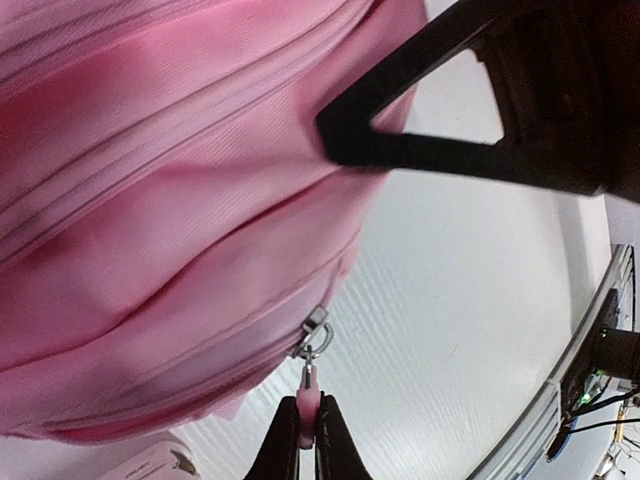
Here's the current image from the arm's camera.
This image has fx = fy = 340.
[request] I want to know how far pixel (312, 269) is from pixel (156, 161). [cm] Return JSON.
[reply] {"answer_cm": 8.3}
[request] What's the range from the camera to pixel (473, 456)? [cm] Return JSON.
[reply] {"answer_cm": 23.6}
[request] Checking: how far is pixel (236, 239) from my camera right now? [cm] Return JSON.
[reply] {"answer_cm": 13.9}
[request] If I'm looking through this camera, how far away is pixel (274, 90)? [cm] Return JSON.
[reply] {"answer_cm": 14.0}
